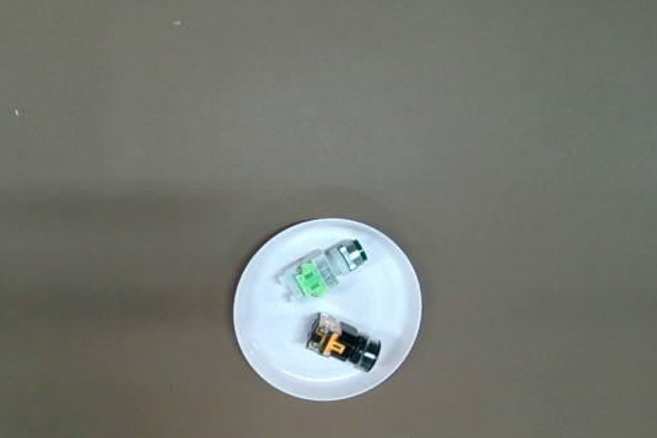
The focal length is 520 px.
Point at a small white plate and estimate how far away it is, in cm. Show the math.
Pixel: (378, 298)
Opposite edges: (233, 309), (420, 309)
Span in the image = 420 - 233 = 187 px
Actual span ~ 18.3 cm
Distance = focal length * actual span / span in the image = 520 * 18.3 / 187 = 50.9 cm
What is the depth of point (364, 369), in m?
0.499
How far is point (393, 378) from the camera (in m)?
0.539
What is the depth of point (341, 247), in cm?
48.7
